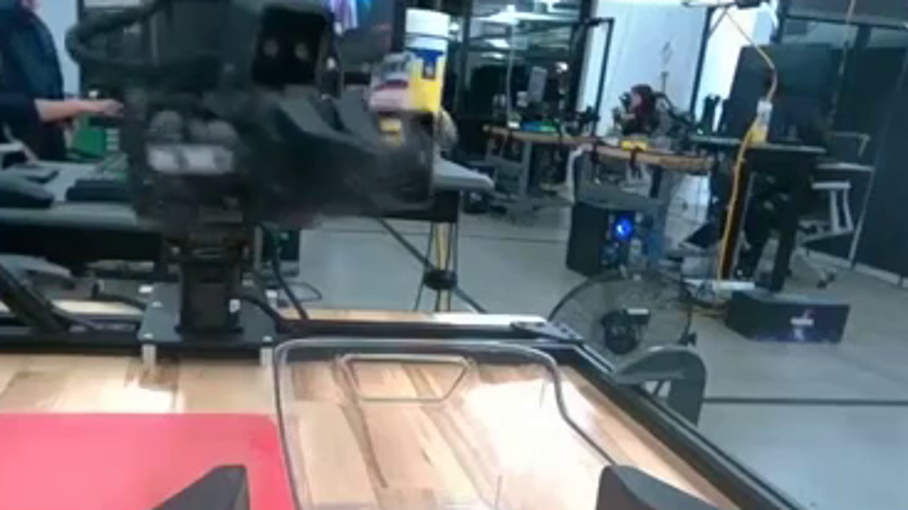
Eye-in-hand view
end effector tip to the red tray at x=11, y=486 distance: 39.3 cm
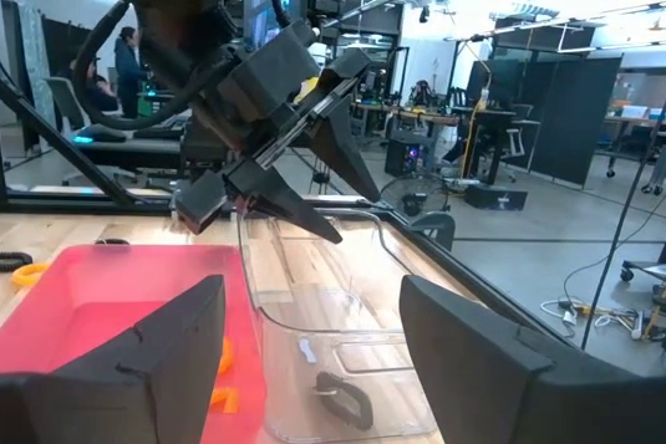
end effector tip to the red tray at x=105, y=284 distance: 39.3 cm
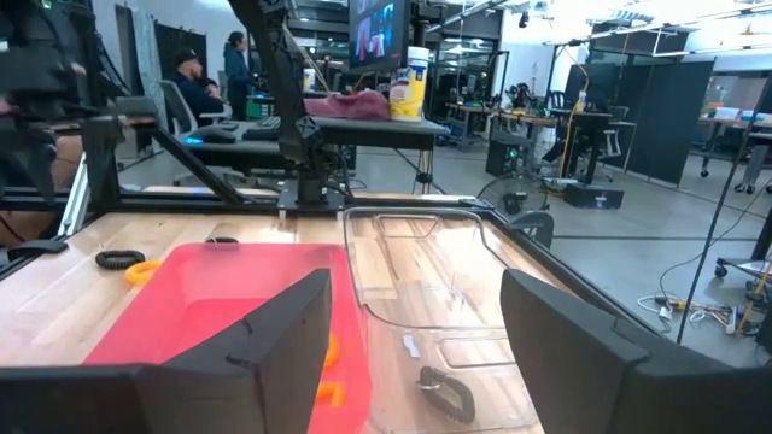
end effector tip to the black spring keychain at x=432, y=379 distance: 28.5 cm
